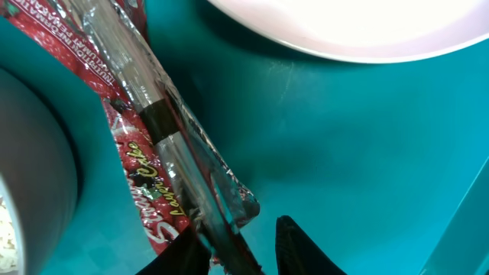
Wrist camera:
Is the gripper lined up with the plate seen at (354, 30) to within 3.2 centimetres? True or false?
false

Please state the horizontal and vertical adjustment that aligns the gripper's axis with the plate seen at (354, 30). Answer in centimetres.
Shift 4.1 centimetres to the right and 6.8 centimetres up.

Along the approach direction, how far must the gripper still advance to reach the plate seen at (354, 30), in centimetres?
The plate seen at (354, 30) is 2.8 centimetres ahead.

